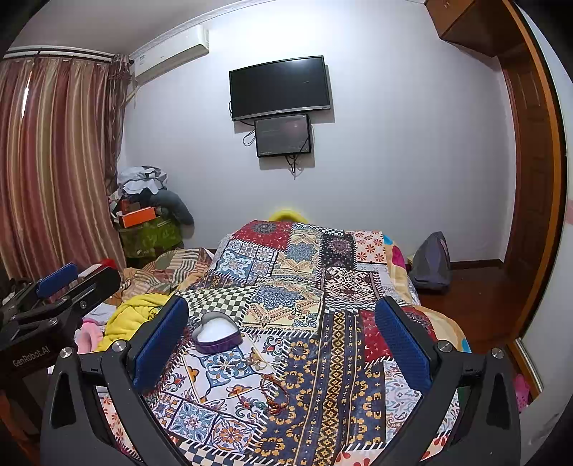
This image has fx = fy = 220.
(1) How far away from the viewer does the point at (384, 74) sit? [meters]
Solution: 1.137
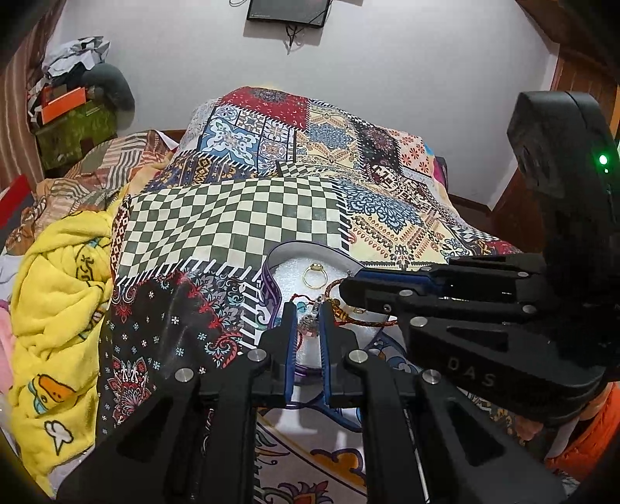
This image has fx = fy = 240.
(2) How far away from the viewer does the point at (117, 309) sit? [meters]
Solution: 0.163
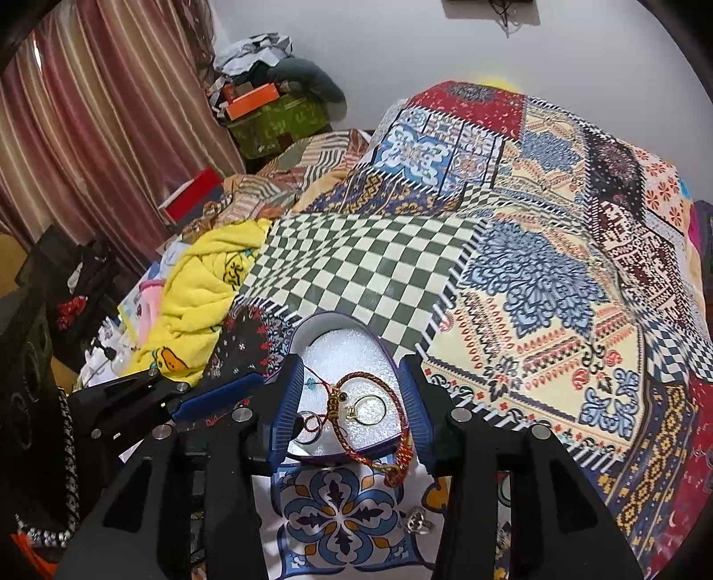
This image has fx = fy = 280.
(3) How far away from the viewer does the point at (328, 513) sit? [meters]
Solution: 0.131
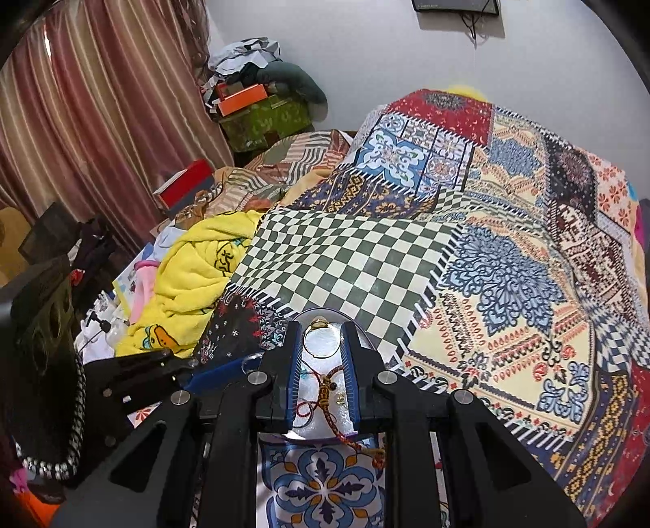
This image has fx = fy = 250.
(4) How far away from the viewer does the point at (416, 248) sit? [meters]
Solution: 0.205
